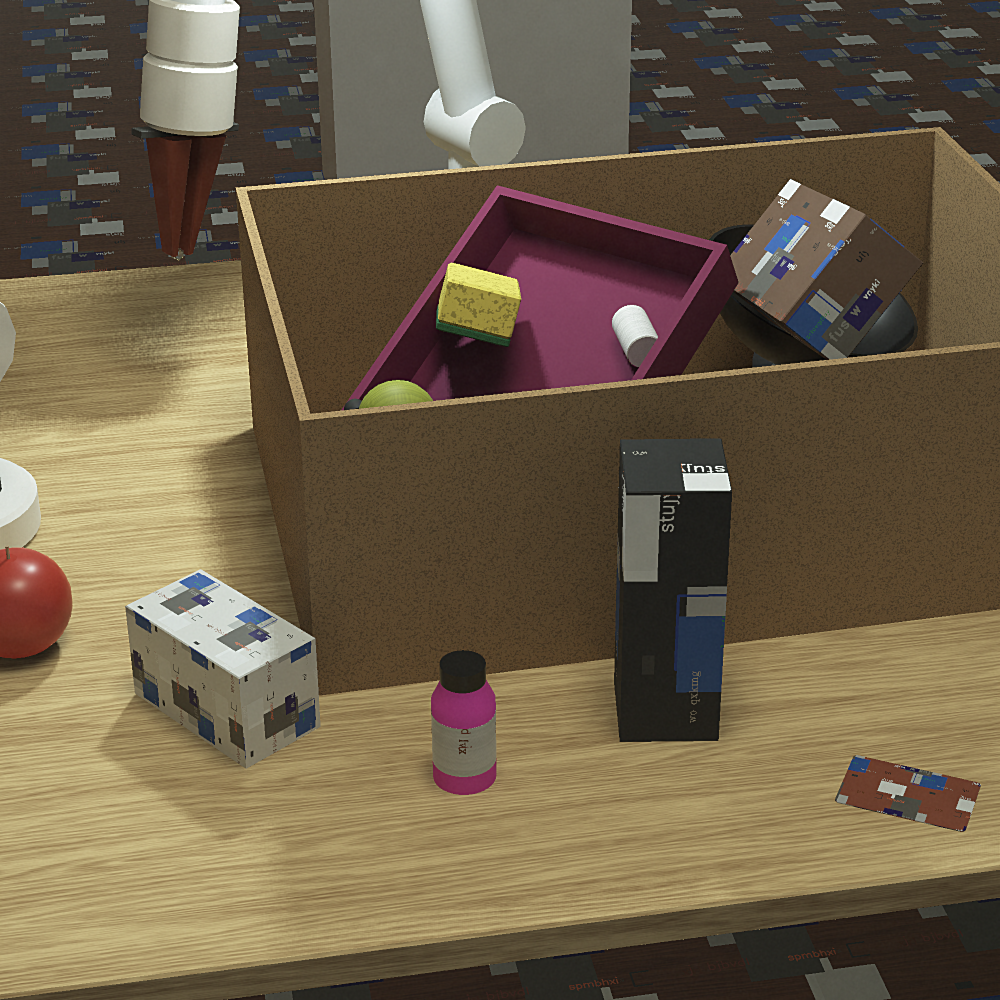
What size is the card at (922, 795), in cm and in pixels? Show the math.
Actual span: about 8.5 cm
Endpoints: (844, 777), (972, 808)
Apparent span = sqrt((972 - 844)^2 + (808 - 777)^2) = 132 px
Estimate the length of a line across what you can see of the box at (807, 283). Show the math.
Actual span: about 10.1 cm
Endpoints: (775, 324), (863, 213)
Apparent span = sqrt((863 - 775)^2 + (324 - 213)^2) = 142 px
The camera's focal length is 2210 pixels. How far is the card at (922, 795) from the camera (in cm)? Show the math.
Depth = focal length * actual span / apparent span = 2210 * 8.5 / 132 = 142.3 cm
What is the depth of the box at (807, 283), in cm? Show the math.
Depth = focal length * actual span / apparent span = 2210 * 10.1 / 142 = 157.2 cm
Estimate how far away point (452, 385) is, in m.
1.708
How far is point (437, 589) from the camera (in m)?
1.525
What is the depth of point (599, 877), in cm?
138.1
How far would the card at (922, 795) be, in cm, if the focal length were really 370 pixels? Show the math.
Depth = focal length * actual span / apparent span = 370 * 8.5 / 132 = 23.8 cm
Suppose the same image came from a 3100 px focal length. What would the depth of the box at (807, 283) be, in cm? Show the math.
Depth = focal length * actual span / apparent span = 3100 * 10.1 / 142 = 220.5 cm
